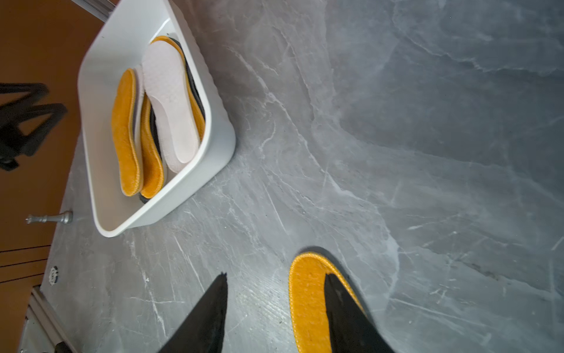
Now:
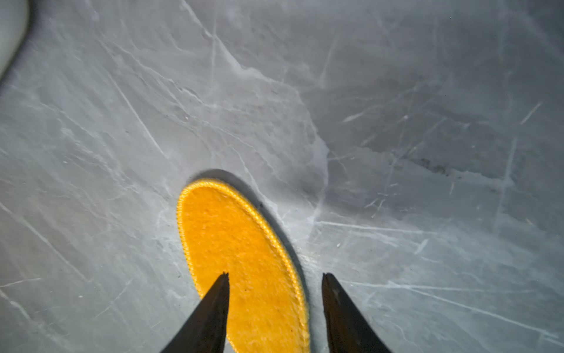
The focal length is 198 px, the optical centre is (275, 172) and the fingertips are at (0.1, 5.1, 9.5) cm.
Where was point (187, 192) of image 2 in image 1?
[299, 258]
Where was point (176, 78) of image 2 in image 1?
[300, 190]
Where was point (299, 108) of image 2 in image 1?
[377, 217]
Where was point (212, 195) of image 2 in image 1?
[316, 263]
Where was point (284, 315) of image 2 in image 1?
out of view
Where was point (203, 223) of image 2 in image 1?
[307, 282]
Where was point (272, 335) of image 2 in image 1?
out of view
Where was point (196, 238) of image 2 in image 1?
[300, 292]
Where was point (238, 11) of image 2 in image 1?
[341, 161]
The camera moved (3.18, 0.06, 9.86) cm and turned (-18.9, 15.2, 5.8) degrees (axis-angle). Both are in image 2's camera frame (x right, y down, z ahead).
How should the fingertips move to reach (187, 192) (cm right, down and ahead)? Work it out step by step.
In image 1: (299, 258)
Lens distortion: small
With the camera's turn undone = (299, 258) rotated by (18.9, -15.2, -5.8) degrees = (251, 188)
Shift in x = 251 - 187 = 64 px
Pixels from centre = 251 - 275 = -24 px
Depth = (focal length · move right - pixels from centre · move ahead) / shift = (198 · 3.18 - (-24) · 9.86) / 64 = (629.64 - (-236.64)) / 64 = 866.28 / 64 = 13.5 cm
Right of the camera = (x - centre x) · depth / focal length = (187 - 275) · 13.5 / 198 = -6.0 cm
Down from the camera = (y - centre y) · depth / focal length = (192 - 172) · 13.5 / 198 = 1.4 cm
Offset = (right, down, depth) - fingertips = (-6.0, 1.4, 13.5) - (0.1, 5.1, 9.5) = (-6.1, -3.7, 4.0) cm
Between the fingers? no
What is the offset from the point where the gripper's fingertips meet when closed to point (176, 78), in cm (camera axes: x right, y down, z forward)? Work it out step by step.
In image 1: (300, 190)
Lens distortion: small
With the camera's turn undone = (300, 190) rotated by (18.9, -15.2, -5.8) degrees = (245, 123)
Shift in x = 245 - 176 = 69 px
Pixels from centre = 245 - 275 = -30 px
Depth = (focal length · move right - pixels from centre · move ahead) / shift = (198 · 3.18 - (-30) · 9.86) / 69 = (629.64 - (-295.8)) / 69 = 925.44 / 69 = 13.4 cm
Right of the camera ≈ -6.8 cm
Down from the camera ≈ -5.9 cm
Offset = (right, down, depth) - fingertips = (-6.8, -5.9, 13.4) - (0.1, 5.1, 9.5) = (-6.9, -11.0, 3.9) cm
Between the fingers? no
